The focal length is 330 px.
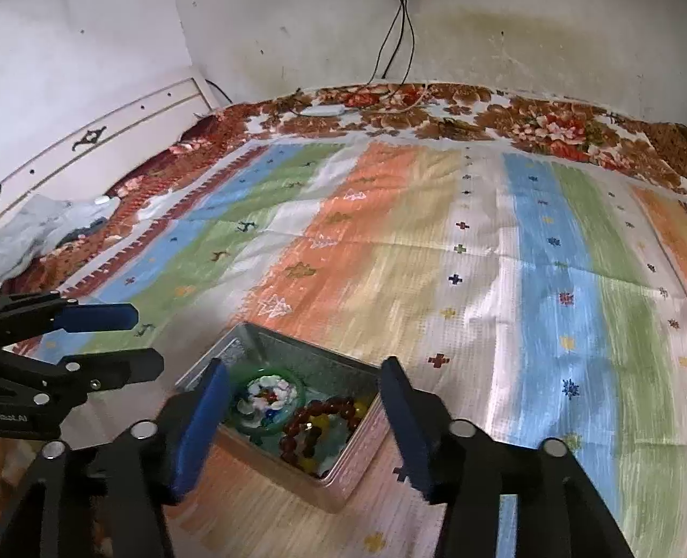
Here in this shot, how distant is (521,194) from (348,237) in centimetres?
32.5

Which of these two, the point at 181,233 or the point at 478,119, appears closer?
the point at 181,233

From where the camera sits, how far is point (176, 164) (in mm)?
869

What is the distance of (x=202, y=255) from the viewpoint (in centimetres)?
48.0

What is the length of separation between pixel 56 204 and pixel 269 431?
92.5cm

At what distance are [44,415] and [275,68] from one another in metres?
1.342

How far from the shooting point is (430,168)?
618 mm

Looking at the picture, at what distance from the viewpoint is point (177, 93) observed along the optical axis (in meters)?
1.065

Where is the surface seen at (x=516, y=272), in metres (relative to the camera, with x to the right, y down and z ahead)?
(0.214, -0.009, 0.367)

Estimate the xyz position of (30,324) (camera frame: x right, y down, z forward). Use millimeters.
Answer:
(-187, 26, 129)

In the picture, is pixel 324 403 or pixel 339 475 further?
pixel 324 403

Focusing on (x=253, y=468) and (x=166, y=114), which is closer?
(x=253, y=468)

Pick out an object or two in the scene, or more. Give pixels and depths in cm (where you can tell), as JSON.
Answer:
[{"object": "bangle", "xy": [300, 392]}, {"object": "bracelet", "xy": [326, 410]}, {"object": "tin", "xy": [348, 477], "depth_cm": 18.5}, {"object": "white headboard", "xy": [106, 134], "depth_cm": 82.4}]

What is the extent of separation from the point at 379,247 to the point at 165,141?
40.64 inches

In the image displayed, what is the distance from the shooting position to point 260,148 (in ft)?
2.812

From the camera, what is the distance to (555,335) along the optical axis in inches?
11.57

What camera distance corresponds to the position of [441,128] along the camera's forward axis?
78.9 centimetres

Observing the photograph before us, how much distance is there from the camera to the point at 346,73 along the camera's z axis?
1025 mm
